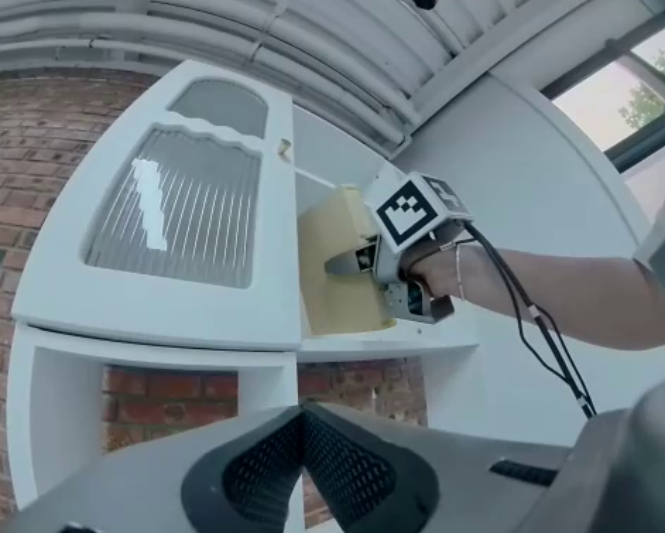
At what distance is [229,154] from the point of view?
293mm

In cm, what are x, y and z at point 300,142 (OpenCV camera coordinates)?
(-9.3, -39.2, 62.8)

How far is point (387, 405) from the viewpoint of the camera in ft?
2.247

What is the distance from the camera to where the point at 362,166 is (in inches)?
29.32

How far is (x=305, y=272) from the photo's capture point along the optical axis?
0.358 metres

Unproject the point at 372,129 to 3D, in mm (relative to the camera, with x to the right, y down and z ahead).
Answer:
(256, -851, 1239)

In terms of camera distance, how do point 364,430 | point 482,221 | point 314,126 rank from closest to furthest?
point 364,430
point 314,126
point 482,221

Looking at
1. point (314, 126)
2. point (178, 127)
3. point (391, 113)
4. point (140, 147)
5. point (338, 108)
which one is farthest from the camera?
point (391, 113)

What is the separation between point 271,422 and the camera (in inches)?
3.13

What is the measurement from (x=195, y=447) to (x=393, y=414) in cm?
84.7

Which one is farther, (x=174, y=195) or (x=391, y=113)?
(x=391, y=113)

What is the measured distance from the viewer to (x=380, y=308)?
269 millimetres

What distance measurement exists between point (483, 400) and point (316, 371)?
0.573 metres

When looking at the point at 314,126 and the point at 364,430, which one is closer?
the point at 364,430

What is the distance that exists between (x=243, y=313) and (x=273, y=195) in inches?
7.02

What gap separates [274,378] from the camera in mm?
226

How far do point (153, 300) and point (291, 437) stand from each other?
0.169m

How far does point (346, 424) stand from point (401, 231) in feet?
0.600

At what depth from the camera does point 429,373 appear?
2.383ft

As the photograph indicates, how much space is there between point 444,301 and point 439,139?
1.482 m

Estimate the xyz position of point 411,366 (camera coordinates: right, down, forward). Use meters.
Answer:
(0.356, 0.429, 0.852)

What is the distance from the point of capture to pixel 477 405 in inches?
22.26

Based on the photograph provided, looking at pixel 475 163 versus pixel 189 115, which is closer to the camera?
pixel 189 115
